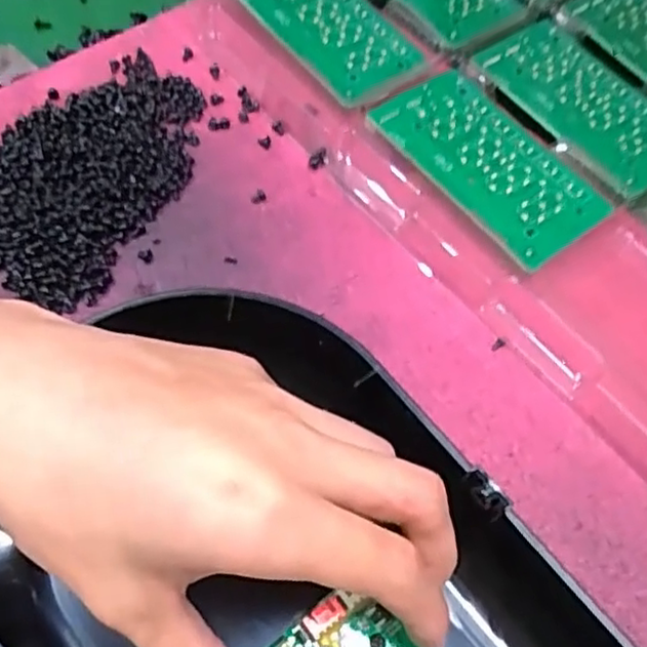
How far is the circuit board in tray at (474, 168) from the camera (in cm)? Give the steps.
Endpoints: (410, 88), (575, 240)
True size ≈ 10.2 cm
Size in pixels = sqrt((575 - 410)^2 + (240 - 88)^2) = 224 px
Focal length ≈ 690 px
Distance = focal length * true size / size in pixels = 690 * 10.2 / 224 = 31.4 cm
